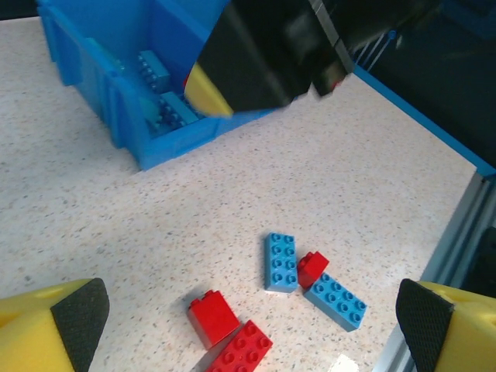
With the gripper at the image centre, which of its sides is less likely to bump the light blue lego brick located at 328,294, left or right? Left
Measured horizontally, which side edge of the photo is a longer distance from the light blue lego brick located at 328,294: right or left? Left
